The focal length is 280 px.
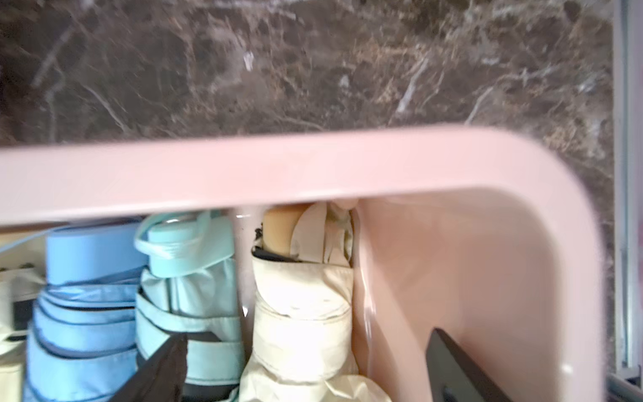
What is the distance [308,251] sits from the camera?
147 mm

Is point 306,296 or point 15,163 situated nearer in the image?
point 15,163

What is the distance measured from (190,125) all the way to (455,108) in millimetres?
195

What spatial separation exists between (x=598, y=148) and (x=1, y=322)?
0.41 meters

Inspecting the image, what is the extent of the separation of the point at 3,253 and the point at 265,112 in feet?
0.52

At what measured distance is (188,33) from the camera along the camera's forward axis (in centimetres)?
17.4

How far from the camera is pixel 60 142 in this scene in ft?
0.53

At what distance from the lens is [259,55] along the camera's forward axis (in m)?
0.19

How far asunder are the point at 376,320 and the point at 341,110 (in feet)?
0.43

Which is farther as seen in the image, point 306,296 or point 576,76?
point 576,76

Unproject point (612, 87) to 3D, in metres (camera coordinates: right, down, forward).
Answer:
(0.239, -0.088, 0.256)

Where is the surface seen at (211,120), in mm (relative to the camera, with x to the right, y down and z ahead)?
(-75, -51, 182)

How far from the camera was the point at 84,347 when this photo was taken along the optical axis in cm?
12.4

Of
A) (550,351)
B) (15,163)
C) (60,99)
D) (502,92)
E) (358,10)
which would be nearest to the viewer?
(15,163)

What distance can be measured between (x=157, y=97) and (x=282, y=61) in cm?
8.6

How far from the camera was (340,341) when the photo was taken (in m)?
0.15

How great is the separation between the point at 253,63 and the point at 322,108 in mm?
55

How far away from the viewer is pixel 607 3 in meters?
0.25

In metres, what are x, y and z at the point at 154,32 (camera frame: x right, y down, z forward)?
(-0.108, -0.102, 0.169)

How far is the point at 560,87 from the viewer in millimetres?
244

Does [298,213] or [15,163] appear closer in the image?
[15,163]

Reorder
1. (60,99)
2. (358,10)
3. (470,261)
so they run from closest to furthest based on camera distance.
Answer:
(470,261) < (60,99) < (358,10)

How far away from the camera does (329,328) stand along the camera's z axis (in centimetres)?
15.0
